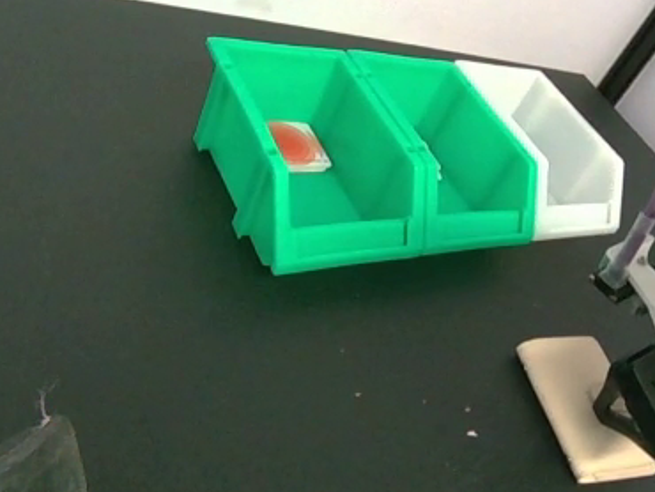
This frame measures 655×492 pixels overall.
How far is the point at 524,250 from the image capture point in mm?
601

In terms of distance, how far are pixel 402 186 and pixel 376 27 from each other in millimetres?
366

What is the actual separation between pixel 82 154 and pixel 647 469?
1.466 ft

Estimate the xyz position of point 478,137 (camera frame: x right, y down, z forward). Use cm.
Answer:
(13.4, -9.6, 60.2)

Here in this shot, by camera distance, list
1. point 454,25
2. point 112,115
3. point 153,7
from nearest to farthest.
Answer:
point 112,115 < point 153,7 < point 454,25

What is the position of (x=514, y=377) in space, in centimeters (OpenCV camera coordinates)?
(13.4, 9.5, 49.0)

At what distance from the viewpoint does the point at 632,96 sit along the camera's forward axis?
96.1 centimetres

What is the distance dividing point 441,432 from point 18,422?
9.36 inches

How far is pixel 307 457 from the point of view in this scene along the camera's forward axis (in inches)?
15.46

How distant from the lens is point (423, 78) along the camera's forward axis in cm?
62.0

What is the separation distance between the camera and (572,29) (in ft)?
2.948

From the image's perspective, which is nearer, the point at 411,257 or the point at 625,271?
the point at 625,271

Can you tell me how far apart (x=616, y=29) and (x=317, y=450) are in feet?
2.568

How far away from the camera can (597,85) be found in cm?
99.1

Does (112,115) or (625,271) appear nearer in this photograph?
(625,271)

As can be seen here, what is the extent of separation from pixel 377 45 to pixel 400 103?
197mm

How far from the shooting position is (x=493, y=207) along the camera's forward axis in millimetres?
589

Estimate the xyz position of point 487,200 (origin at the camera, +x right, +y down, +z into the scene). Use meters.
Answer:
(0.140, -0.039, 0.596)

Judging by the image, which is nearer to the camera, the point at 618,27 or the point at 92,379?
the point at 92,379

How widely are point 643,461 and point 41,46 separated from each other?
54.5cm

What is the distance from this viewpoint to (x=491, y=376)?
483mm

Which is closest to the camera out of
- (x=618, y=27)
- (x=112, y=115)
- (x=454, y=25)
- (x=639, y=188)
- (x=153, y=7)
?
(x=112, y=115)

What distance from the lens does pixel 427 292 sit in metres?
0.520
